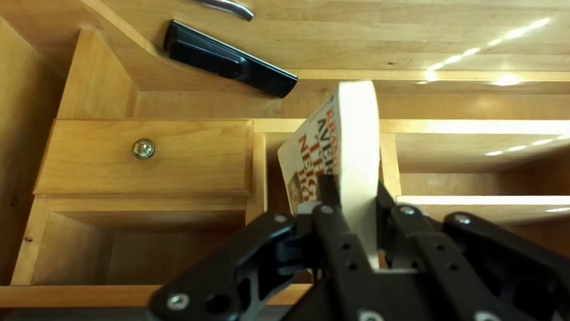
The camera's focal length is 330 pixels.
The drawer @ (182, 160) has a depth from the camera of 32.8 cm.
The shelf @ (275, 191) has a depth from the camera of 47.7 cm.
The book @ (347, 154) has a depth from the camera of 14.5 cm.
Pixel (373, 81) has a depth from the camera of 52.1 cm.
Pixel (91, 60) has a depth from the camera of 40.2 cm.
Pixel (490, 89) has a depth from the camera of 54.3 cm.
